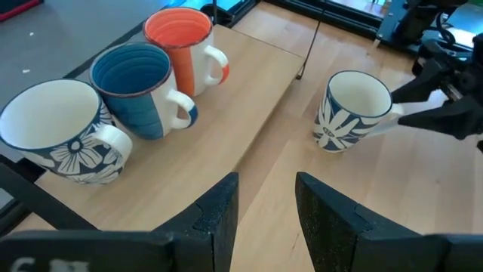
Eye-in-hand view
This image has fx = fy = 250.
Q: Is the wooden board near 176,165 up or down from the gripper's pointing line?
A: In the end effector's frame, pointing straight at the wooden board near 176,165 requires the gripper to move down.
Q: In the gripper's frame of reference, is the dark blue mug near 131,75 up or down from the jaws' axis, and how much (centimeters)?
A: For the arm to point straight at the dark blue mug near 131,75, its up/down shift in gripper coordinates is 2.6 cm up.
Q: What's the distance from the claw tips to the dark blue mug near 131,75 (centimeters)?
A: 26.7 cm in a straight line.
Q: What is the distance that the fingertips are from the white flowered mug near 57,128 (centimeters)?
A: The fingertips are 23.4 cm from the white flowered mug near 57,128.
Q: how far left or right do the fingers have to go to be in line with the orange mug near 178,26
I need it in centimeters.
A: Looks like 10.0 cm to the left.
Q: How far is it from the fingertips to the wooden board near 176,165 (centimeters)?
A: The gap is 22.9 cm.
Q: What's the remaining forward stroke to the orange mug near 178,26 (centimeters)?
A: It's 26.7 cm.
